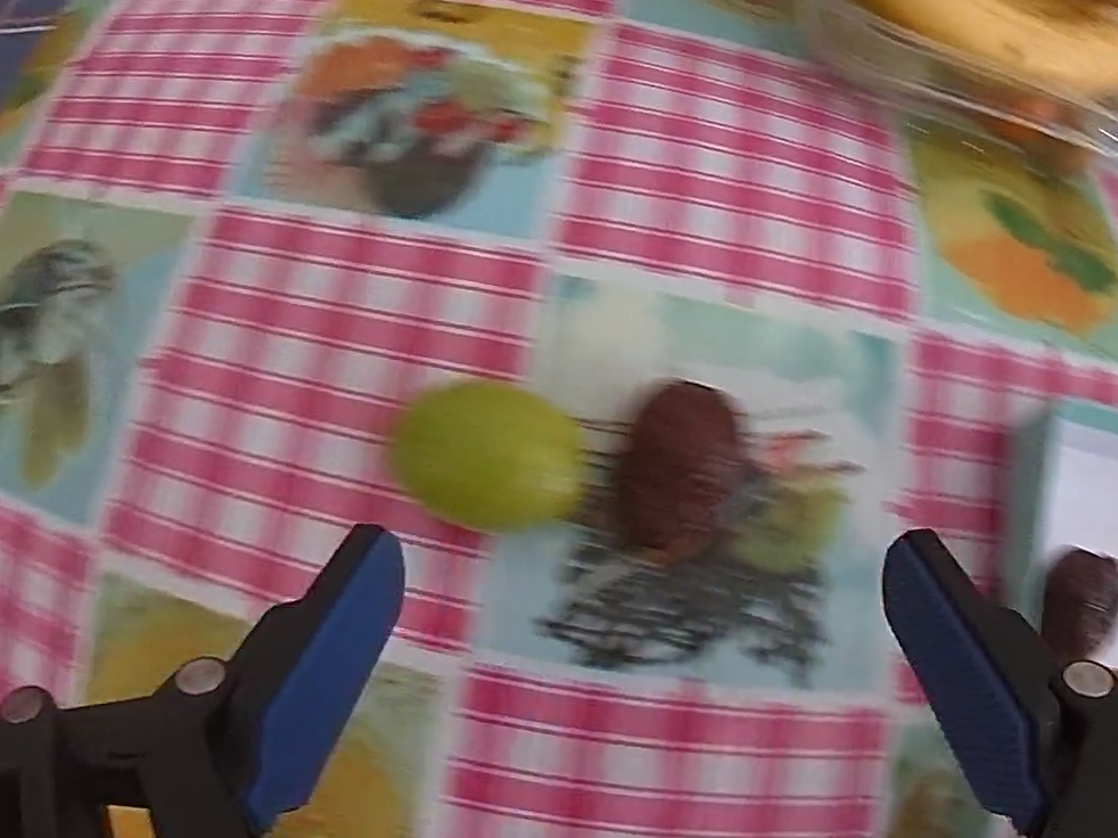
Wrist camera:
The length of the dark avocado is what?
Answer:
~0.047m.
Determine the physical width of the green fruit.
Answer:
~0.051m.
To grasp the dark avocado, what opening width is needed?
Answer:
~0.033m.
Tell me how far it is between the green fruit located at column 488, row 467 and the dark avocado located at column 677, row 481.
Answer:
~0.048m.
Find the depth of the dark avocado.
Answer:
~0.174m.
